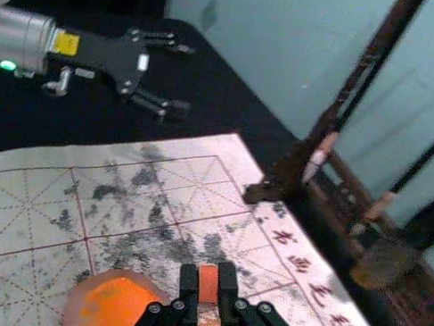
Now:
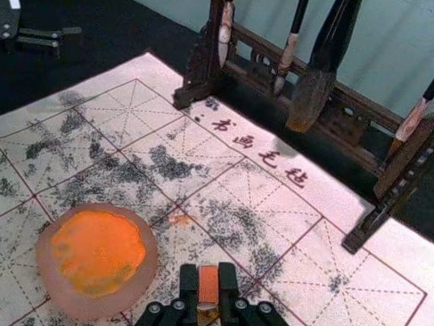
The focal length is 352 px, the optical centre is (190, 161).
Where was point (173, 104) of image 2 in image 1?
[242, 196]
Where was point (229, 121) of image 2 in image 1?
[290, 236]
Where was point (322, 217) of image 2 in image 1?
out of view
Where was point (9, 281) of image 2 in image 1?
[32, 319]
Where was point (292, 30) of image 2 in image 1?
[392, 189]
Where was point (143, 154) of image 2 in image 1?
[198, 236]
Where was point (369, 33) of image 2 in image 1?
out of view
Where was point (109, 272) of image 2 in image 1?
out of view
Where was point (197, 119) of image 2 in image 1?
[260, 220]
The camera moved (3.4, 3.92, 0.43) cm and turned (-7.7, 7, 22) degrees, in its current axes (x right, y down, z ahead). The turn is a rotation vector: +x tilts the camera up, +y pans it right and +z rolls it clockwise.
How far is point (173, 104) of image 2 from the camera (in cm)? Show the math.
Same point in image 1: (242, 196)
Lens distortion: small
Corrected for the turn = (242, 196) rotated by (7.7, -7, -22) degrees = (200, 136)
Shift in y = 136 - 104 = 32 px
Pixels from centre = 136 - 161 = -25 px
Depth = (focal length * move down - pixels from centre * move ahead) / shift = (352 * 3.92 - (-25) * 0.43) / 32 = (1379.84 - (-10.75)) / 32 = 1390.59 / 32 = 43.5 cm
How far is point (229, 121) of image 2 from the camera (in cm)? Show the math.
Same point in image 1: (290, 236)
Lens distortion: small
Corrected for the turn = (290, 236) rotated by (7.7, -7, -22) degrees = (256, 154)
Shift in y = 154 - 121 = 33 px
Pixels from centre = 154 - 161 = -7 px
Depth = (focal length * move down - pixels from centre * move ahead) / shift = (352 * 3.92 - (-7) * 0.43) / 33 = (1379.84 - (-3.01)) / 33 = 1382.85 / 33 = 41.9 cm
